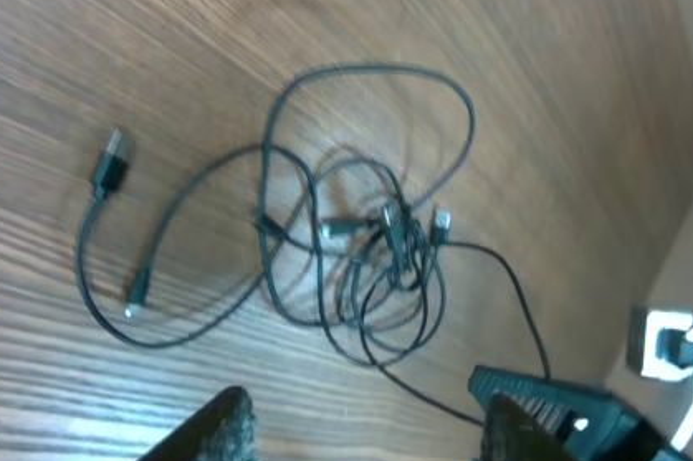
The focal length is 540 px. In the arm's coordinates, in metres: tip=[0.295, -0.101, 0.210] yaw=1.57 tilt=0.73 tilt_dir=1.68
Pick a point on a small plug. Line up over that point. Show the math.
Small plug: pixel (114, 161)
Where the gripper would land: (53, 163)
Error right in the picture ≈ 0.027 m
Error up in the picture ≈ -0.003 m
Picture right, in the arm's axes = (cos(yaw), sin(yaw)) = (cos(1.57), sin(1.57)) = (0.001, 1.000)
Picture up, in the arm's axes = (-sin(yaw), cos(yaw)) = (-1.000, 0.001)
Move = error right × picture right + error up × picture up = 0.027 × (0.001, 1.000) + (-0.003) × (-1.000, 0.001) = (0.003, 0.027) m
New position = tip + move = (0.295, -0.101) + (0.003, 0.027) = (0.298, -0.074) m
Length of the move = √(0.003² + 0.027²) = 0.027 m
Lined up before moving (within 0.02 m)? 0.027 ≥ 0.02, so no
